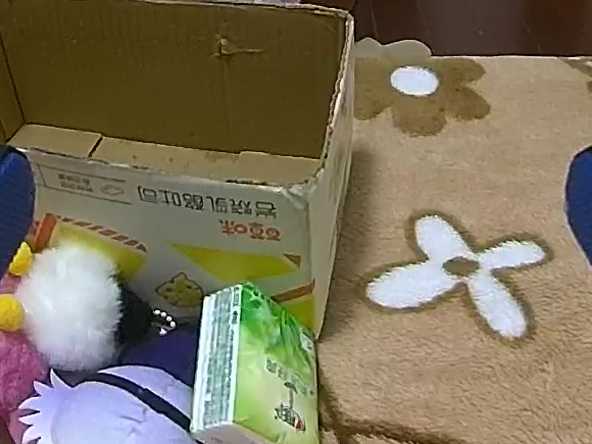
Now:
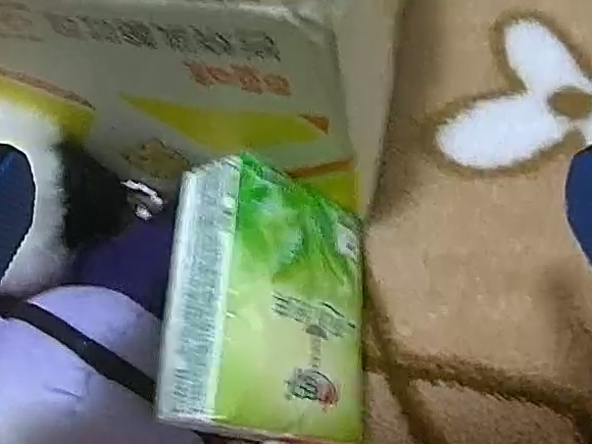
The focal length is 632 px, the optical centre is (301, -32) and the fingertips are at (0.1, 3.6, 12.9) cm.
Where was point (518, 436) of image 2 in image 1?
out of view
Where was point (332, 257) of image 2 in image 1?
[299, 350]
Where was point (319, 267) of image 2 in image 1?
[292, 353]
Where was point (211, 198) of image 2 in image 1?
[223, 307]
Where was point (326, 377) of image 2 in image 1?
[297, 414]
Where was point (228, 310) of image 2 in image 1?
[239, 365]
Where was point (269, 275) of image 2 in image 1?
[263, 348]
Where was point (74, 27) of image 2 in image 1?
[154, 195]
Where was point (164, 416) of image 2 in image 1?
[197, 431]
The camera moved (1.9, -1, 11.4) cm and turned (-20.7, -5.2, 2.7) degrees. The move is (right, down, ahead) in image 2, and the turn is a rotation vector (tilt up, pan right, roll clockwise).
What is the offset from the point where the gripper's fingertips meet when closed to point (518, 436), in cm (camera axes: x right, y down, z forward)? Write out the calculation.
In image 1: out of view, so can't triangulate
Estimated depth ≈ 13.4 cm
Right of the camera ≈ 6.1 cm
Down from the camera ≈ 13.2 cm
Offset = (right, down, depth) - fingertips = (6.1, 13.2, 13.4) - (0.1, 3.6, 12.9) = (6.0, 9.6, 0.5) cm
Between the fingers? no
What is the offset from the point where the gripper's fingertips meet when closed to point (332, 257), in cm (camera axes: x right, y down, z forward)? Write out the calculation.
In image 1: (299, 350)
Lens distortion: too large to triangulate
Estimated depth ≈ 16.0 cm
Right of the camera ≈ 0.8 cm
Down from the camera ≈ 7.9 cm
Offset = (right, down, depth) - fingertips = (0.8, 7.9, 16.0) - (0.1, 3.6, 12.9) = (0.7, 4.3, 3.1) cm
Between the fingers? no
